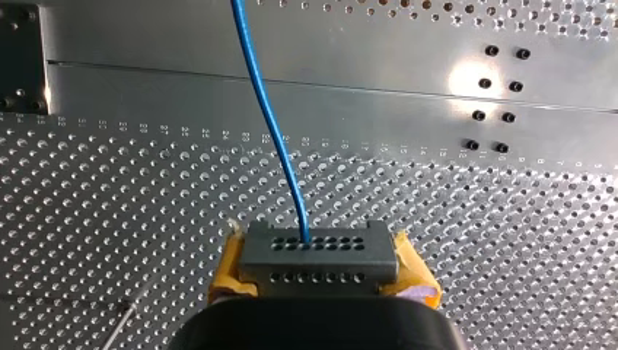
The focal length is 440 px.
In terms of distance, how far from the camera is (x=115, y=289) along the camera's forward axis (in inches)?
19.17

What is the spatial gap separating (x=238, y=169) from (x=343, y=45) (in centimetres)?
15.9

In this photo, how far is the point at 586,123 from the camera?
436mm

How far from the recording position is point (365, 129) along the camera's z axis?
43.5 cm

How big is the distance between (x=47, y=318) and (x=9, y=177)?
0.547 ft

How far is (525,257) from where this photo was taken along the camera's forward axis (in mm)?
481

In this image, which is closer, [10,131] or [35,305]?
[10,131]

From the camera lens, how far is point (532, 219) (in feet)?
1.532

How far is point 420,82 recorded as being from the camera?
0.422 m

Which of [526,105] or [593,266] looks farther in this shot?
[593,266]

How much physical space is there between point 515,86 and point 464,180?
0.332ft

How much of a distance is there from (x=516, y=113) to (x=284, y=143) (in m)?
0.230

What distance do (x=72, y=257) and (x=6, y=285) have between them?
83 millimetres

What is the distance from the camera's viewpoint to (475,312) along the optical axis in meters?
0.502

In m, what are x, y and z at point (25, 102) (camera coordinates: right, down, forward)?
(-0.272, -0.081, 0.420)

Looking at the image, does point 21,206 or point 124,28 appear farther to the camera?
point 21,206

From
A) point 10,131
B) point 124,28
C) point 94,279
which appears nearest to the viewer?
point 124,28

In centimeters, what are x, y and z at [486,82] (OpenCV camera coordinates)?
(16.6, -9.9, 41.8)

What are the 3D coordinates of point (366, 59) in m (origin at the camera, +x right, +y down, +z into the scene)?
(0.052, -0.121, 0.415)

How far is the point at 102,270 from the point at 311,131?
0.273 metres

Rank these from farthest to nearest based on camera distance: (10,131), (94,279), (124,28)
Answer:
(94,279) > (10,131) > (124,28)

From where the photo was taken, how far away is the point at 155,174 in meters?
0.447

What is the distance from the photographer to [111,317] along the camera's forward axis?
498 mm
